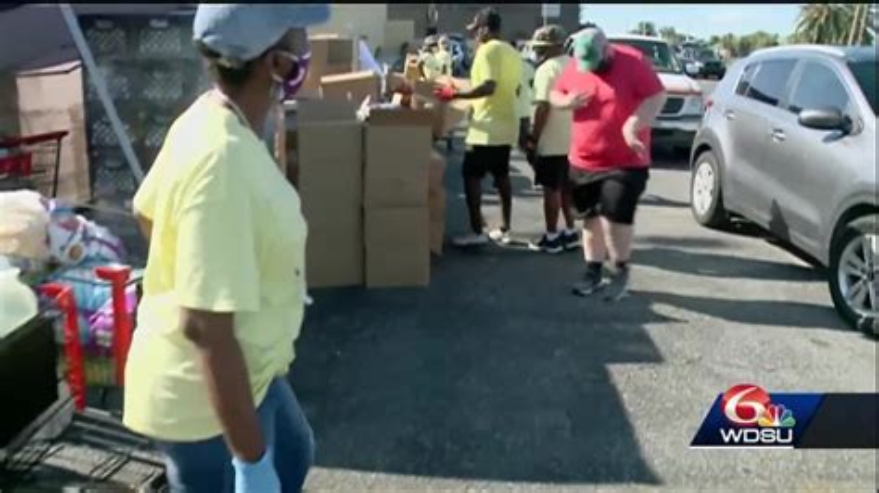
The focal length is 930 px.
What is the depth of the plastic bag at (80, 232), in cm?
381.1
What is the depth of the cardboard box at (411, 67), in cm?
995.3
